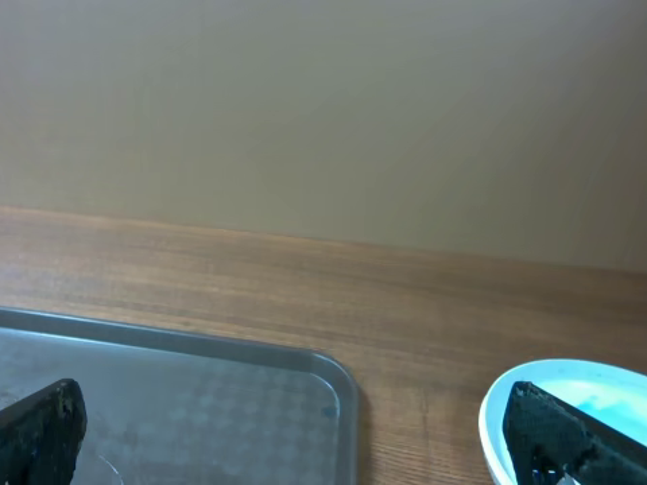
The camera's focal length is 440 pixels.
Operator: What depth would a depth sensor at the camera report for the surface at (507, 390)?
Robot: 350 mm
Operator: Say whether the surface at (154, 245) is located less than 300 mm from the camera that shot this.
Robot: nope
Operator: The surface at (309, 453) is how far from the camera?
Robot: 302 mm
